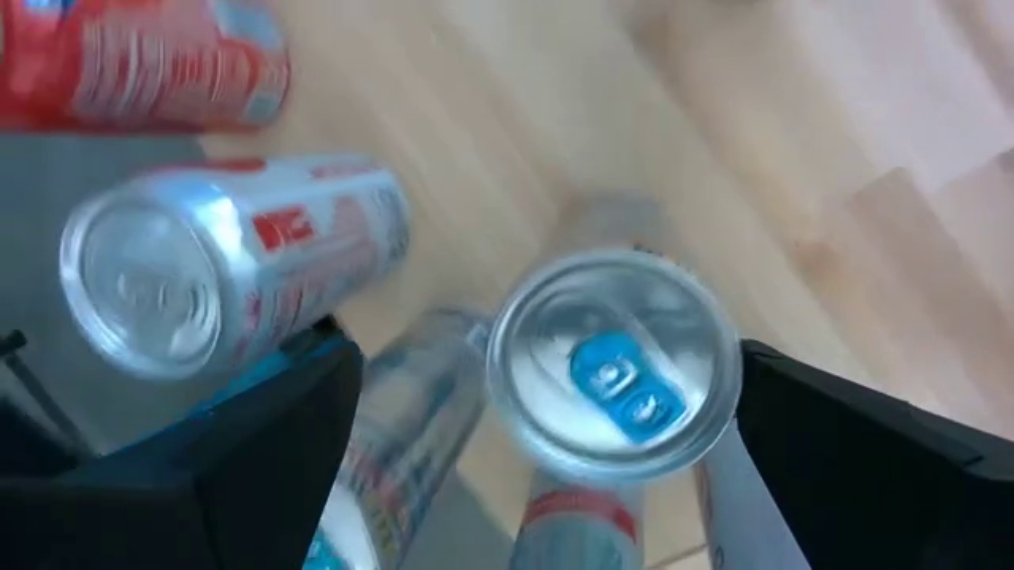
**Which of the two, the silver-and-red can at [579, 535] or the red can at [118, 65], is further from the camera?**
The silver-and-red can.

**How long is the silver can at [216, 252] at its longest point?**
0.124 m.

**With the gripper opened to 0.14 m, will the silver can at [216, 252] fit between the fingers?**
Yep.

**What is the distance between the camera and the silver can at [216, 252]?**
0.139 m.

